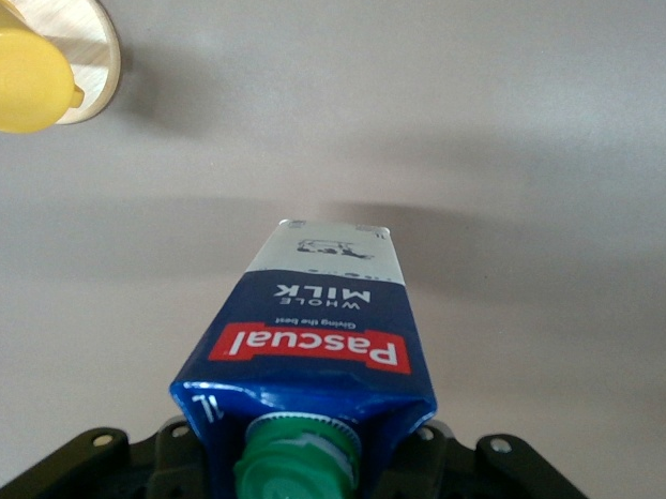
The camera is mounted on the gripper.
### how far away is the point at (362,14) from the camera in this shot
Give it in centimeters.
About 37.1cm.

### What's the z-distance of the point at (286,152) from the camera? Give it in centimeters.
The point at (286,152) sits about 41.0cm away.

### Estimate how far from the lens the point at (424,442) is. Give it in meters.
It's roughly 0.110m from the lens.

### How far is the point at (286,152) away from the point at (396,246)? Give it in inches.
approx 5.8in

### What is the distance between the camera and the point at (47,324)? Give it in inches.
Maybe 18.8in.

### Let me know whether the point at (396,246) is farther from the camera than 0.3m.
yep

